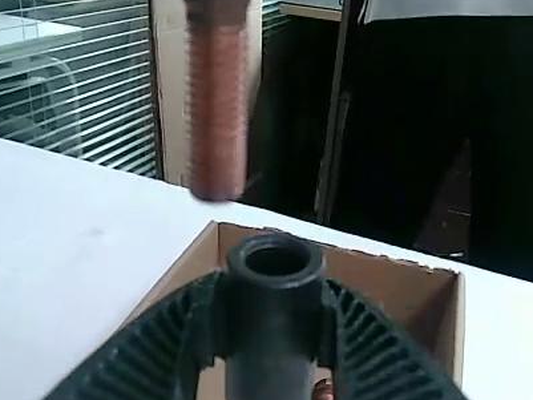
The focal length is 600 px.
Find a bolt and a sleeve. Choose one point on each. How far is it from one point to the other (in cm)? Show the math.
Bolt: pixel (214, 44), depth ≈ 9.4 cm
Sleeve: pixel (274, 350), depth ≈ 12.4 cm
Offset across the image ≈ 5.6 cm
Depth offset = 12.4 - 9.4 = 3.0 cm
Total distance = √(offset across the image² + depth offset²) = √(5.6² + 3.0²) = 6.4 cm
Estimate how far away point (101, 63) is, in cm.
102.6
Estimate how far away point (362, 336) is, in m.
0.111
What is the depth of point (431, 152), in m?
0.924
